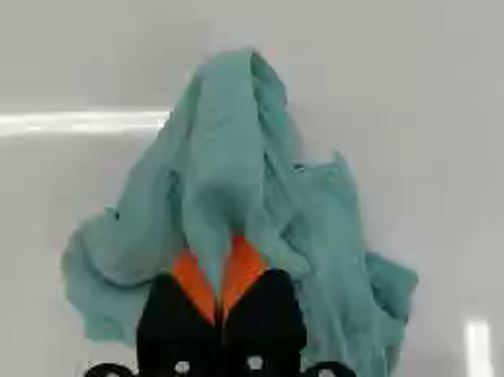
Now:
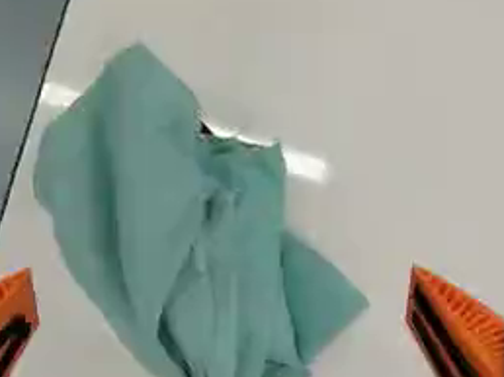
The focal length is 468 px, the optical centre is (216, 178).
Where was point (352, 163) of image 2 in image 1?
out of view
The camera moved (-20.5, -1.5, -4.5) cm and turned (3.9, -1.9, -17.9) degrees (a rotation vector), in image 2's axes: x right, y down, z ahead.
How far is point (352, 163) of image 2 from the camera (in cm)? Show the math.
In image 1: out of view, so can't triangulate
Depth by eye ~ 31.5 cm
